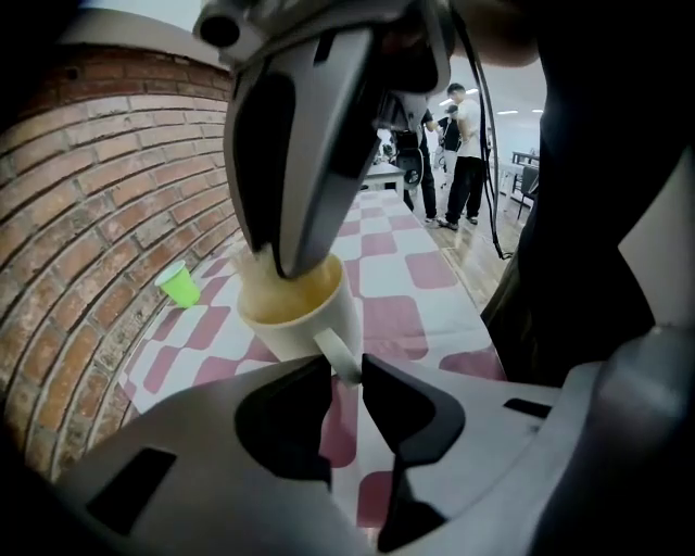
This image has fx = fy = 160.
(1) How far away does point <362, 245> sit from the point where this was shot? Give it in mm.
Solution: 325 mm
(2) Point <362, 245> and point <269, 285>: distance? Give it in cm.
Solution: 25.6 cm
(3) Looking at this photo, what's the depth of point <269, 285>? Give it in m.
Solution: 0.089 m
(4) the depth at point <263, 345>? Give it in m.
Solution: 0.180 m
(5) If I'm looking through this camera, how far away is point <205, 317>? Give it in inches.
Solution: 9.0 in
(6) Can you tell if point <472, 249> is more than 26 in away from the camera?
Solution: Yes
